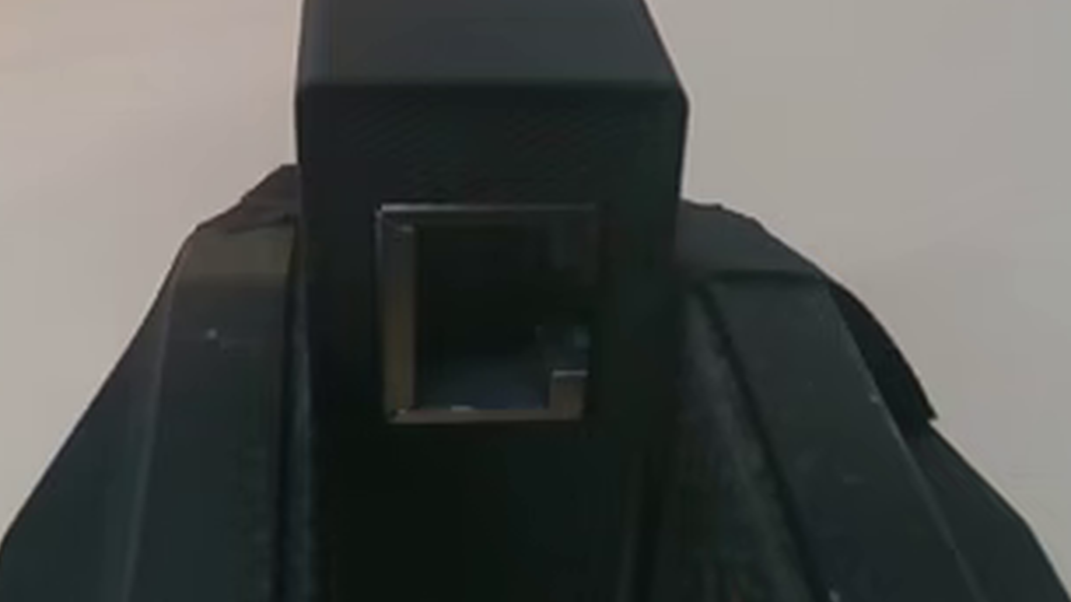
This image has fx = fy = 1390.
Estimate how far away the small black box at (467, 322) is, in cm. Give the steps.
True size ≈ 1.9 cm
Endpoints: (309, 322), (677, 322)
Size in the image = 677 − 309 = 368 px
Distance from the camera = focal length × true size / size in the image = 1390 × 1.9 / 368 = 7.2 cm
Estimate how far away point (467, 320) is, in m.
0.073
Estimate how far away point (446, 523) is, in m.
0.076
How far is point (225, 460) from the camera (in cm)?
6.4
